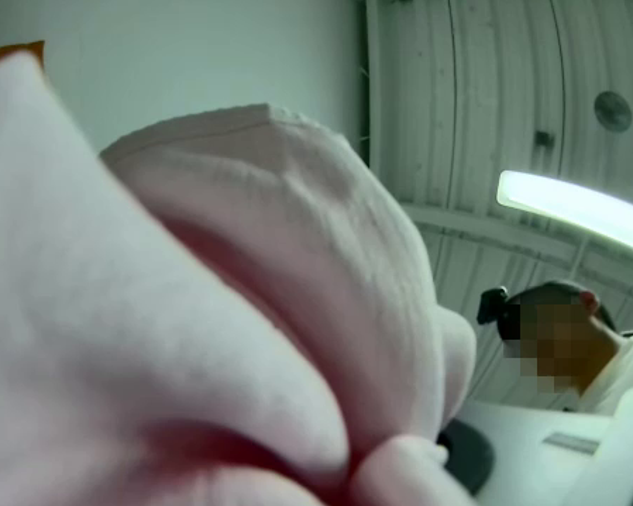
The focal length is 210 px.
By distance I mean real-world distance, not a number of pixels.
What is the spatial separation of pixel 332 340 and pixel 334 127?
207.3 centimetres

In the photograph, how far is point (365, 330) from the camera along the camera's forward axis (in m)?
0.070

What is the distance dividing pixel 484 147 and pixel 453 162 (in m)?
0.282

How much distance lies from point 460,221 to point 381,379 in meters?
1.743

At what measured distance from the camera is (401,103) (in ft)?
5.577

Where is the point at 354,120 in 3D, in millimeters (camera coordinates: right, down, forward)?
(354, -1290, 1912)

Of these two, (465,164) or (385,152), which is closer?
(465,164)

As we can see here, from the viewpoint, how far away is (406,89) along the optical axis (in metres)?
1.617

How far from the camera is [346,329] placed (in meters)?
0.072

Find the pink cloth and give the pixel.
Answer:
(152,388)

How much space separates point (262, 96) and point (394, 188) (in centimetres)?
139.7

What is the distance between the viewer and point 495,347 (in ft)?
5.011

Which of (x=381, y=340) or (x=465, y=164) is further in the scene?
(x=465, y=164)

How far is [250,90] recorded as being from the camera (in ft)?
4.031

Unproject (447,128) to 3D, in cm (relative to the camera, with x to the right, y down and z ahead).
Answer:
(105.9, -105.7, 149.5)

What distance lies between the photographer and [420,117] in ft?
5.330

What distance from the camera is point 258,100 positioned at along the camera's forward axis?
1.290 m
